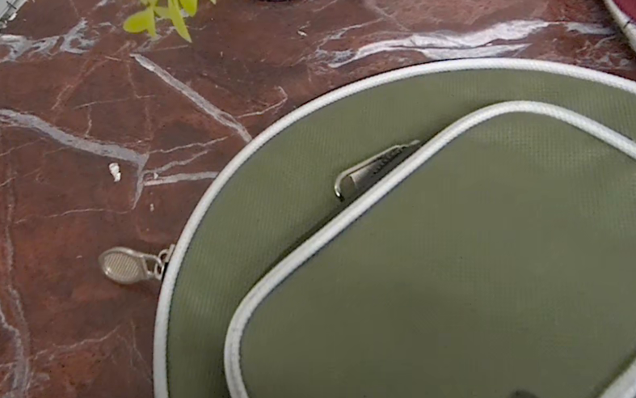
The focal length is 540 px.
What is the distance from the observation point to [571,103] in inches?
8.33

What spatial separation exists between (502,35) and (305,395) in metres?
0.18

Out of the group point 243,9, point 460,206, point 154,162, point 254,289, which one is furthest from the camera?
point 243,9

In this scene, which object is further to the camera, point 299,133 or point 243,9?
point 243,9

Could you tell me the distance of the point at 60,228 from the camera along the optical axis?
19.4 cm

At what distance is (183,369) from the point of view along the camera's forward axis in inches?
6.03

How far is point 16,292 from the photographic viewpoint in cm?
18.1

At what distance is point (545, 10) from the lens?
264 mm

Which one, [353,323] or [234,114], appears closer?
[353,323]

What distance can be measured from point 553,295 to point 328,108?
9.0 centimetres

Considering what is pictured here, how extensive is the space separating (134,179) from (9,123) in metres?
0.07

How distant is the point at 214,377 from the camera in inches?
6.06

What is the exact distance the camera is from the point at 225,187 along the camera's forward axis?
7.29 inches

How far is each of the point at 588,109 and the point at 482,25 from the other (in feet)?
0.22

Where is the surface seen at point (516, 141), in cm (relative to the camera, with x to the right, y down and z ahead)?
(6.5, -2.0, 19.8)

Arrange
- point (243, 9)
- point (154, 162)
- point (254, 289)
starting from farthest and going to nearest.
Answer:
point (243, 9), point (154, 162), point (254, 289)

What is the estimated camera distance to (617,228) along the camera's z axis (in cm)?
18.3

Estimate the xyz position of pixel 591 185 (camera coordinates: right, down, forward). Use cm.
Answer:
(8.4, -0.6, 19.0)

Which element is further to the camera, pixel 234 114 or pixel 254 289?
pixel 234 114

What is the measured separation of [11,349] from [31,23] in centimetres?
15.7

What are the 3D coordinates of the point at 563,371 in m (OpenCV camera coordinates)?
(0.061, 0.040, 0.162)

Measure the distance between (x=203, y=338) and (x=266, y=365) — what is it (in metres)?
0.02

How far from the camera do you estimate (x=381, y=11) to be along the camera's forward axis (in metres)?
0.26
